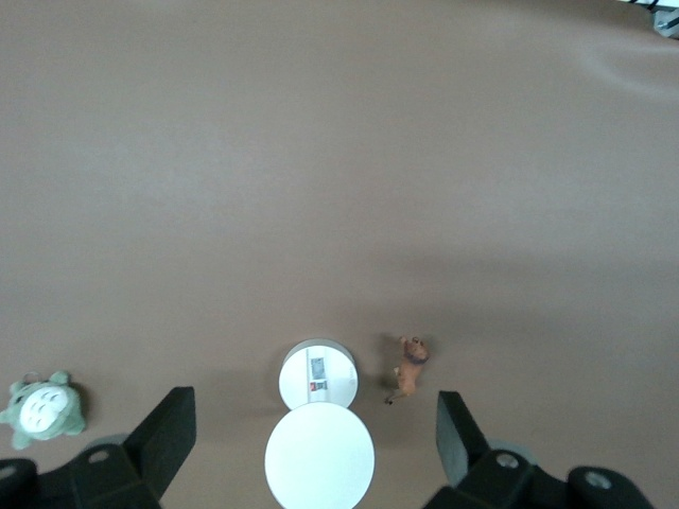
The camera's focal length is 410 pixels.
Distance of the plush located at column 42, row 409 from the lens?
around 57.7 cm

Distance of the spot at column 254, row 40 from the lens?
around 59.3 cm

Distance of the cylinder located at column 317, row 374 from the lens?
around 62.8 cm

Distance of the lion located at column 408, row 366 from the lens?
around 61.2 cm

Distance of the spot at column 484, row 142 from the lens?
around 62.4 cm

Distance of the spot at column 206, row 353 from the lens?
around 64.2 cm

